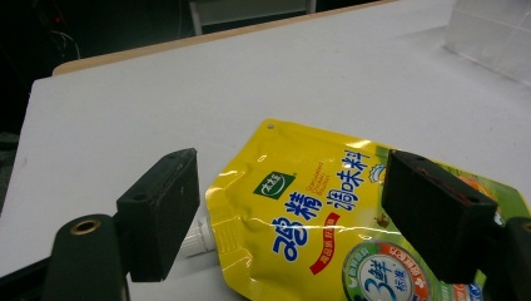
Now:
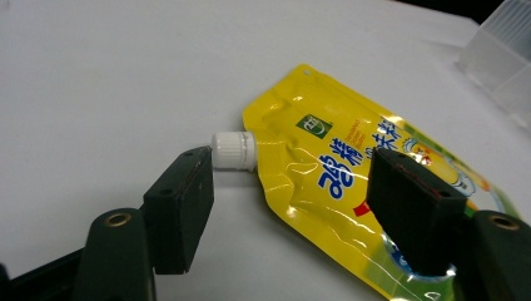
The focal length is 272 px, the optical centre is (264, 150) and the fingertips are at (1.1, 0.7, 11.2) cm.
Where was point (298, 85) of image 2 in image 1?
[262, 144]
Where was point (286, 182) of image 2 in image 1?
[244, 255]
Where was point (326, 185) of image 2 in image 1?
[281, 249]
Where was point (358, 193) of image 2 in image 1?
[314, 249]
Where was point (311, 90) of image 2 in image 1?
[274, 145]
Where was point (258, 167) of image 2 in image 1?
[217, 247]
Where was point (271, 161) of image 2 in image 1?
[228, 238]
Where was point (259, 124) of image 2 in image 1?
[222, 200]
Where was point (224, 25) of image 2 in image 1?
[194, 107]
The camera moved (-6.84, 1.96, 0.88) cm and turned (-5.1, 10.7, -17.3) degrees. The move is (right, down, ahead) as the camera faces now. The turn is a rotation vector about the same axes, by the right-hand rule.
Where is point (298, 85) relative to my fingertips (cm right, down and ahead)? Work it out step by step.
Same point in image 1: (262, 144)
Lens distortion: small
Without the rotation = (262, 144) rotated by (5.1, -10.7, 17.3) degrees = (217, 112)
Disparity in x = 217 − 298 = -81 px
Pixels from centre = 217 − 264 = -47 px
Depth = (focal length × move right − pixels from centre × move ahead) / disparity = (272 × (-6.84) − (-47) × 0.88) / (-81) = (-1860.48 − (-41.36)) / (-81) = -1819.12 / (-81) = 22.5 cm
Right of the camera = (x − centre x) × depth / focal length = (298 − 264) × 22.5 / 272 = 2.8 cm
Down from the camera = (y − centre y) × depth / focal length = (85 − 150) × 22.5 / 272 = -5.4 cm
From the fingertips = (right, down, depth) − fingertips = (2.8, -5.4, 22.5) − (1.1, 0.7, 11.2) = (1.7, -6.1, 11.3) cm
If I closed now, would that point be between the fingertips? no
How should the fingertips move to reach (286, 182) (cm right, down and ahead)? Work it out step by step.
Same point in image 1: (244, 255)
Lens distortion: small
Without the rotation = (244, 255) rotated by (5.1, -10.7, 17.3) degrees = (166, 214)
Disparity in x = 166 − 286 = -120 px
Pixels from centre = 166 − 264 = -98 px
Depth = (focal length × move right − pixels from centre × move ahead) / disparity = (272 × (-6.84) − (-98) × 0.88) / (-120) = (-1860.48 − (-86.24)) / (-120) = -1774.24 / (-120) = 14.8 cm
Right of the camera = (x − centre x) × depth / focal length = (286 − 264) × 14.8 / 272 = 1.2 cm
Down from the camera = (y − centre y) × depth / focal length = (182 − 150) × 14.8 / 272 = 1.7 cm
From the fingertips = (right, down, depth) − fingertips = (1.2, 1.7, 14.8) − (1.1, 0.7, 11.2) = (0.1, 1.0, 3.6) cm
If I closed now, would that point be between the fingertips? no
